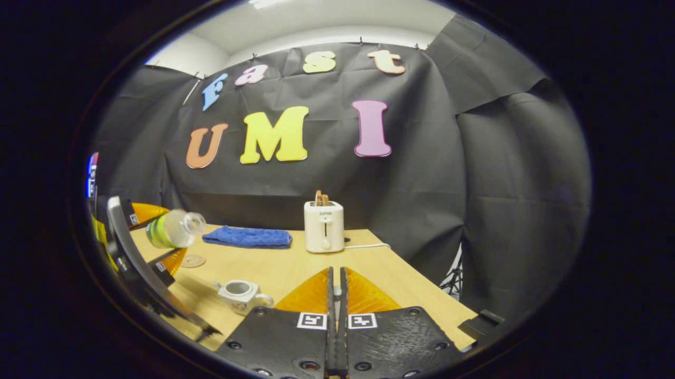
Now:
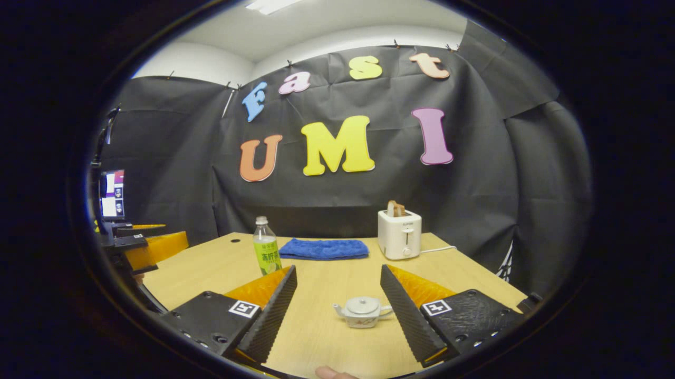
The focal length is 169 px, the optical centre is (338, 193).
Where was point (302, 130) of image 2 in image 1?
[245, 119]
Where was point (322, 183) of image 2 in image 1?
[256, 172]
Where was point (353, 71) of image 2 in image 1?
[307, 65]
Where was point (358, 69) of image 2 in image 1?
[312, 63]
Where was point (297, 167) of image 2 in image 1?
[235, 155]
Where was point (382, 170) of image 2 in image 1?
[314, 160]
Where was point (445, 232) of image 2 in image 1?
[381, 230]
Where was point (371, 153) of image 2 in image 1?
[305, 143]
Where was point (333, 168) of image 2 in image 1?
[267, 157]
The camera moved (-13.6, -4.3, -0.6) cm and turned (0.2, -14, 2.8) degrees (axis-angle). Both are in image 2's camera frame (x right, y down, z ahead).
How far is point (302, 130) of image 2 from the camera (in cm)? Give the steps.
In image 1: (245, 119)
Lens distortion: too large to triangulate
Depth by eye ≈ 84.7 cm
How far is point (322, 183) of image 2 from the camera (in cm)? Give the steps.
In image 1: (256, 172)
Lens distortion: too large to triangulate
Depth by eye ≈ 80.1 cm
